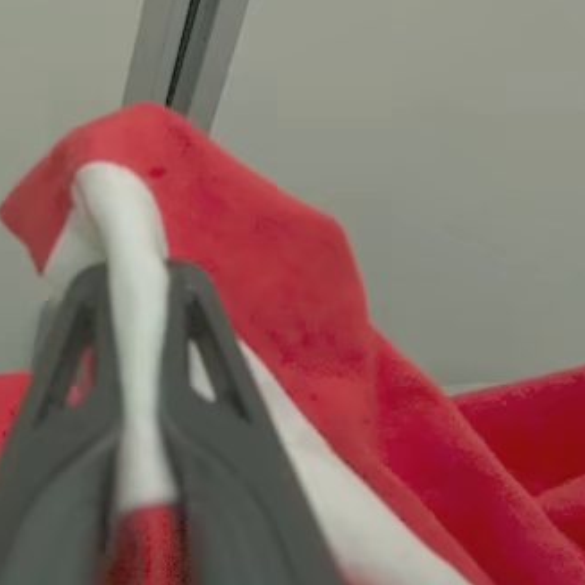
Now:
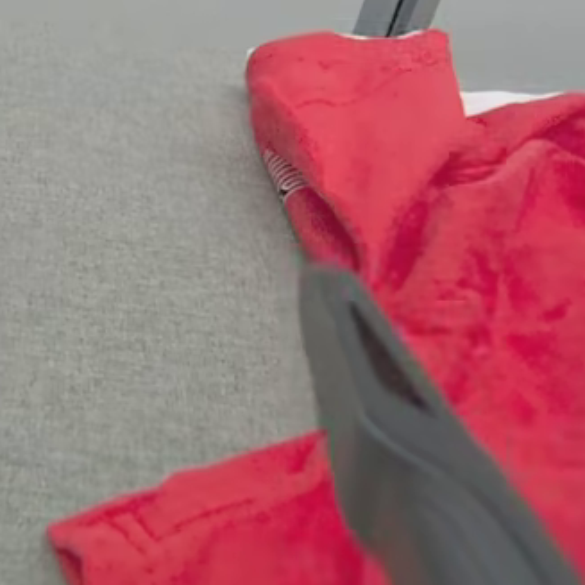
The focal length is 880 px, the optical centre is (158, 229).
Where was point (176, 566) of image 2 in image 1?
out of view
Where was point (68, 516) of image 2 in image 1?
out of view
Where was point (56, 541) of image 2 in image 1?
out of view
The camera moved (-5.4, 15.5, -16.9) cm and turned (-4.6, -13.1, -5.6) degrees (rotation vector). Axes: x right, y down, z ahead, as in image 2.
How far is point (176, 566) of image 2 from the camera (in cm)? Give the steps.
In image 1: out of view, so can't triangulate
Depth: about 17.0 cm
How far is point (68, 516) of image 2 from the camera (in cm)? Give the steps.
In image 1: out of view, so can't triangulate
Depth: about 18.7 cm
